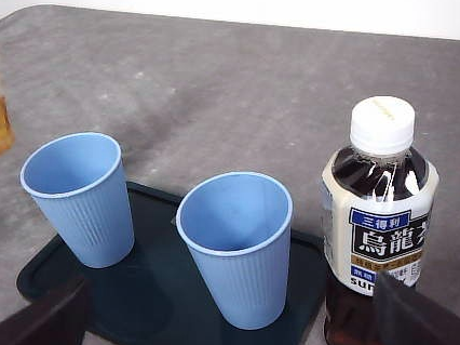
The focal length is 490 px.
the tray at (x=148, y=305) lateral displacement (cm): 7.1 left
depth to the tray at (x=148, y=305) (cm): 41.7
